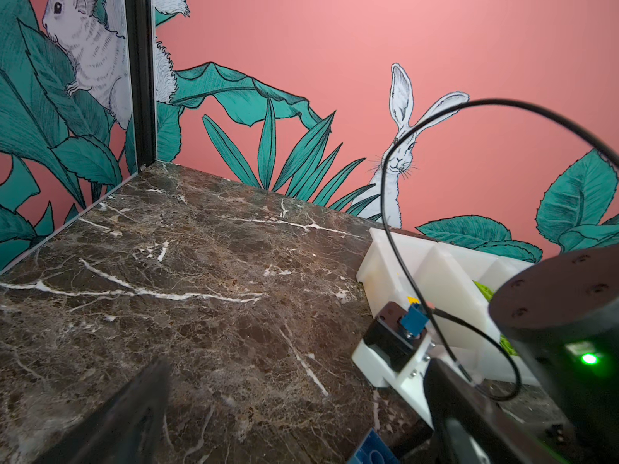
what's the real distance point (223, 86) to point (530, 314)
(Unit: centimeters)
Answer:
55.5 cm
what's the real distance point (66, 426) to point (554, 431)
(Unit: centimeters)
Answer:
32.6 cm
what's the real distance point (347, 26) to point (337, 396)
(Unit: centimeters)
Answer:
53.3 cm
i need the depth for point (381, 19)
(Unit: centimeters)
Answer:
45.2 cm
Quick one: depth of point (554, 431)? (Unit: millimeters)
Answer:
151 mm
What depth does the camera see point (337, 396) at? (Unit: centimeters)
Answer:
28.3 cm
